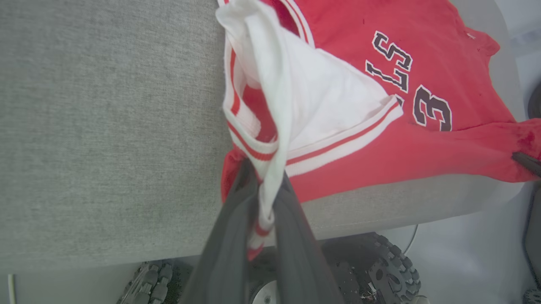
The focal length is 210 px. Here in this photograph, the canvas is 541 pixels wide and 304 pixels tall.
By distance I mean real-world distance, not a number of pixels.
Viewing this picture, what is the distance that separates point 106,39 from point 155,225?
0.399 feet

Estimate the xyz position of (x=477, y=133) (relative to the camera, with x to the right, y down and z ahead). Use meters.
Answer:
(0.286, -0.014, 0.274)

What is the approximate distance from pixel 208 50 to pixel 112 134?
0.083 metres

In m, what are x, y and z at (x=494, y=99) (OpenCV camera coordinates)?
(0.353, -0.070, 0.308)

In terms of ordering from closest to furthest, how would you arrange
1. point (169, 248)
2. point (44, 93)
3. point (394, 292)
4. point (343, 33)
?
point (44, 93) < point (169, 248) < point (343, 33) < point (394, 292)

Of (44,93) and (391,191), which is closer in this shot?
(44,93)

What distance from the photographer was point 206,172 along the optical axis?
149mm

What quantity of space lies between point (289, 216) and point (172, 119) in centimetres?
10.6

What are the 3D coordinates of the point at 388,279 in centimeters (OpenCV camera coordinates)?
(27.7, 31.7, 46.8)

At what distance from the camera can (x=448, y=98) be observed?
0.857ft

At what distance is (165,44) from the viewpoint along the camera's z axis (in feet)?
0.444

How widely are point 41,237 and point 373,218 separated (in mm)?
278

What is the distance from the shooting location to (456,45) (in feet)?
0.908

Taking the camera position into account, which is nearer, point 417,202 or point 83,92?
point 83,92

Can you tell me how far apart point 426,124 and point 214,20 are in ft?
0.818

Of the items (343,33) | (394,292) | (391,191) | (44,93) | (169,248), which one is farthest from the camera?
(394,292)

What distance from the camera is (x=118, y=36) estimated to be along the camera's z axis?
0.410 feet

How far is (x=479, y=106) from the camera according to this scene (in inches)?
11.57

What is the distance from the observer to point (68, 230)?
117 mm

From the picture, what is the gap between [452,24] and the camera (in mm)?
274

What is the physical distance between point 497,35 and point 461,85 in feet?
0.672

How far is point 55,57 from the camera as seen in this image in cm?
11.3

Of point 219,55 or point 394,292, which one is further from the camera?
point 394,292
